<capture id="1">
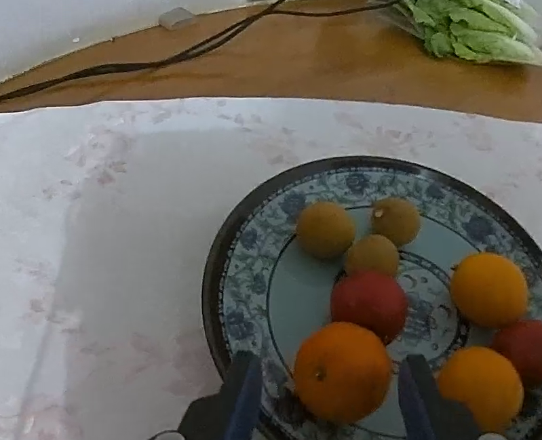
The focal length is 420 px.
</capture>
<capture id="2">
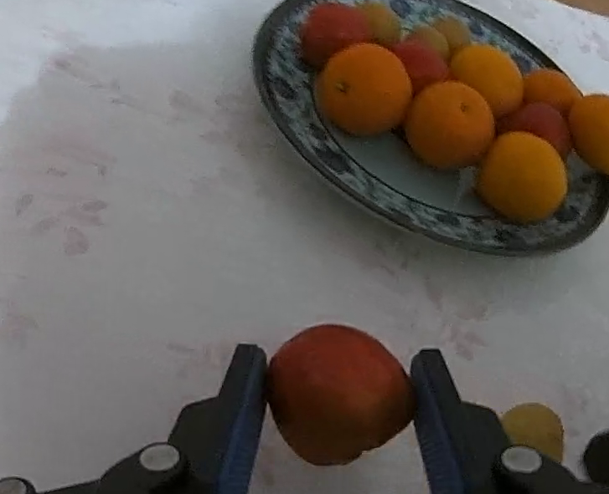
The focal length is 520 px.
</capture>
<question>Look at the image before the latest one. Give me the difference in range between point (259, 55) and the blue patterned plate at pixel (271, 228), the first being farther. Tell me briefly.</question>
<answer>Point (259, 55) sits 161 mm further back.</answer>
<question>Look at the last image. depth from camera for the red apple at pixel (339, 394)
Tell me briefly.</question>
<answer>It's roughly 104 mm from the lens.</answer>
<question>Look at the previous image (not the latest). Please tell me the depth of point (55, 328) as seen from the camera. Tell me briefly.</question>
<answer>Depth: 165 mm.</answer>
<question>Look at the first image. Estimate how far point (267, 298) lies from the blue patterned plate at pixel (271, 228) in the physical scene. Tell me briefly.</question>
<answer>~37 mm</answer>
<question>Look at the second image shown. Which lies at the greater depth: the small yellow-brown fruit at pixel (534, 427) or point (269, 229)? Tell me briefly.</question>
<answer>The more distant is point (269, 229).</answer>
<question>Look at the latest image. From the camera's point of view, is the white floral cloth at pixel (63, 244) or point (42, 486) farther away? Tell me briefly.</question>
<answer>The white floral cloth at pixel (63, 244) is deeper.</answer>
